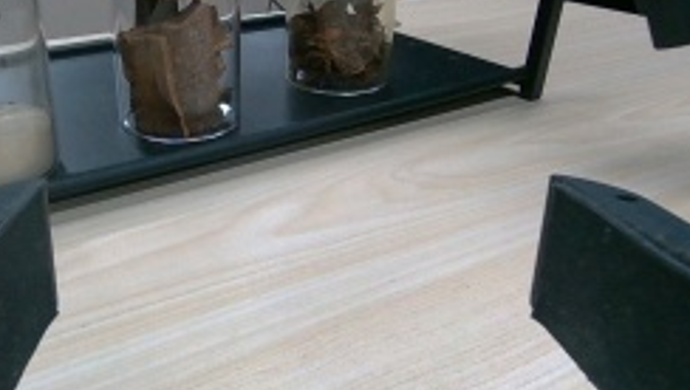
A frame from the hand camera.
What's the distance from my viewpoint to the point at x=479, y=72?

I'd say 17 inches.

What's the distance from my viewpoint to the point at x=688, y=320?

I'd say 3 inches.

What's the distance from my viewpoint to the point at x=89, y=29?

I'd say 62 inches.

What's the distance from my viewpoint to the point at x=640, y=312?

I'd say 3 inches.

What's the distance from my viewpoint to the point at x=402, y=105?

I'd say 14 inches.

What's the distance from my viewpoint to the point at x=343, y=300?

I'd say 8 inches.

